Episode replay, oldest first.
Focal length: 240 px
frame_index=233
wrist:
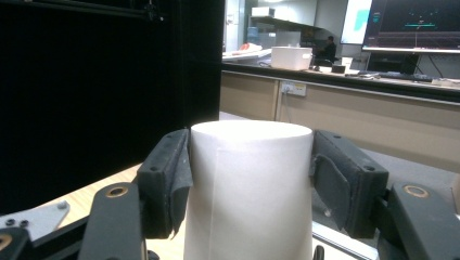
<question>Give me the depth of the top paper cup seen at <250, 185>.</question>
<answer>approximately 8.2 centimeters</answer>
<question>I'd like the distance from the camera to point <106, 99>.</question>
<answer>approximately 122.3 centimeters</answer>
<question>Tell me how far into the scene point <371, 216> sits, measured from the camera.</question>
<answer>approximately 7.2 centimeters</answer>
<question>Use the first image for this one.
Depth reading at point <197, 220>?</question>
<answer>approximately 9.0 centimeters</answer>
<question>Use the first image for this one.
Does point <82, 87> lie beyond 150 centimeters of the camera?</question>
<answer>no</answer>
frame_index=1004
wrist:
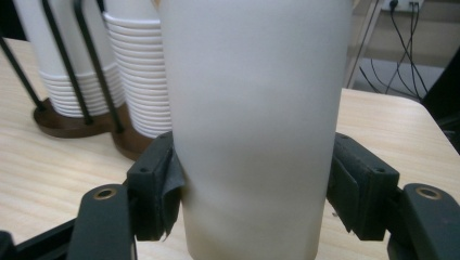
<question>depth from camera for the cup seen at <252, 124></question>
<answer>approximately 5.3 centimeters</answer>
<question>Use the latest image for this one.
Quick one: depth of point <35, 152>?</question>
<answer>approximately 21.3 centimeters</answer>
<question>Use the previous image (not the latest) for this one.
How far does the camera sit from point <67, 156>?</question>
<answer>approximately 115.7 centimeters</answer>
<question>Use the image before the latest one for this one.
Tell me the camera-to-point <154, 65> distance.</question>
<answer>approximately 136.3 centimeters</answer>
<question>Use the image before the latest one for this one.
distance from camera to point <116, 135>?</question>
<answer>approximately 131.5 centimeters</answer>
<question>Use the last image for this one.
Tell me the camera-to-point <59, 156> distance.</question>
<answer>approximately 20.9 centimeters</answer>
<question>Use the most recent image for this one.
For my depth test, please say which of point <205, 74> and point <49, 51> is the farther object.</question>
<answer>point <49, 51></answer>
